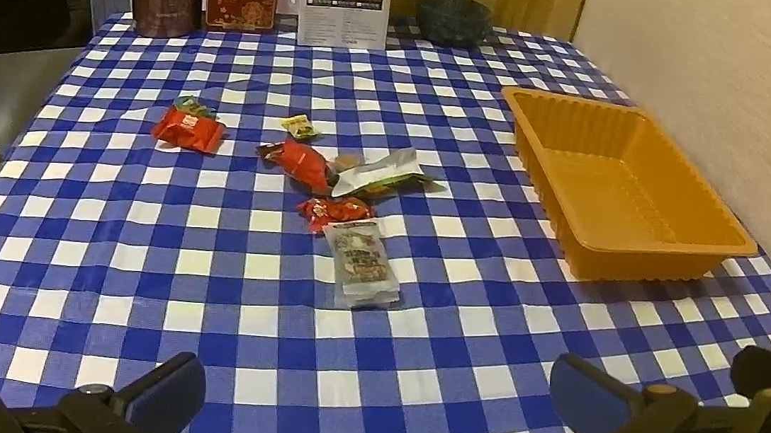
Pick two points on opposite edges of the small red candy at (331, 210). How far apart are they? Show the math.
True size ≈ 5.5 cm
Edges: (305, 219), (364, 201)
Apparent size = √((364 - 305)² + (219 - 201)²) = 62 px
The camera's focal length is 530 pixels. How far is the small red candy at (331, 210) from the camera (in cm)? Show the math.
Distance = focal length × true size / apparent size = 530 × 5.5 / 62 = 47.0 cm
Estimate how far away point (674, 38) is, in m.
0.679
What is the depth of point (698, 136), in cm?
64.9
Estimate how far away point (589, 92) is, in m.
0.780
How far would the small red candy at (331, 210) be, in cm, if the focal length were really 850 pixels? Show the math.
Distance = focal length × true size / apparent size = 850 × 5.5 / 62 = 75.4 cm
